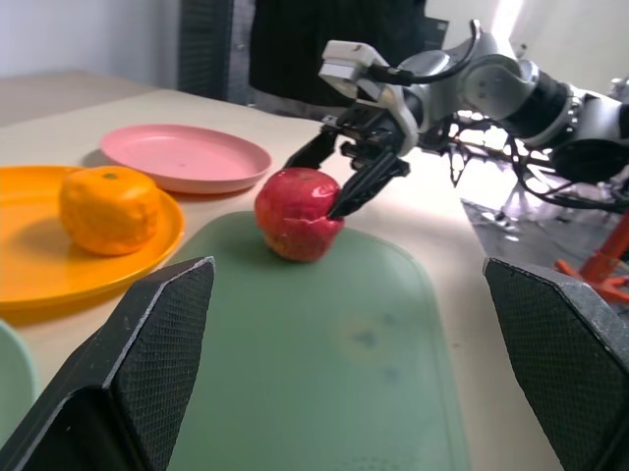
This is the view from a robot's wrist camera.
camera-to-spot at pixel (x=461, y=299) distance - 322 mm
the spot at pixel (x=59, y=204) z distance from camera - 265 mm
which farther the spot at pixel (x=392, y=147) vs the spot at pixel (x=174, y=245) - the spot at pixel (x=392, y=147)
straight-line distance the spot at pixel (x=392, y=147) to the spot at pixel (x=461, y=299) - 140 mm
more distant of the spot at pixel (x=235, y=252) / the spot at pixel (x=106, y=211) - the spot at pixel (x=235, y=252)
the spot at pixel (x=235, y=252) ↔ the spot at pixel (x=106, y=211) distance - 98 mm
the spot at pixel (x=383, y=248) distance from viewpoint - 369 mm
